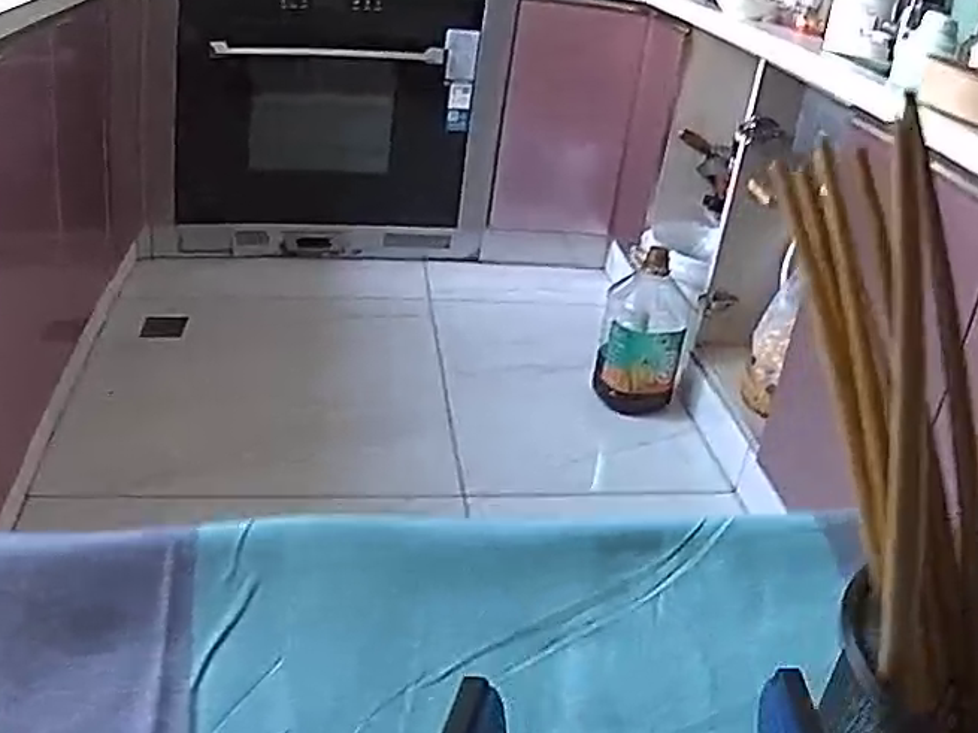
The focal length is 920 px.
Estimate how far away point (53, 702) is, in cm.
24.2
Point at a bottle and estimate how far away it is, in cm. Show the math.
Location: (648, 321)
Endpoints: (630, 414), (660, 247)
Apparent size = √((660 − 630)² + (414 − 247)²) = 170 px
Actual size ≈ 34.7 cm
Depth = focal length × actual size / apparent size = 920 × 34.7 / 170 = 187.8 cm
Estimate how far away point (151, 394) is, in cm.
164.9
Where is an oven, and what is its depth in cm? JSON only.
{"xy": [333, 91], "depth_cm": 206.5}
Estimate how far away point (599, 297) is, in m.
2.38
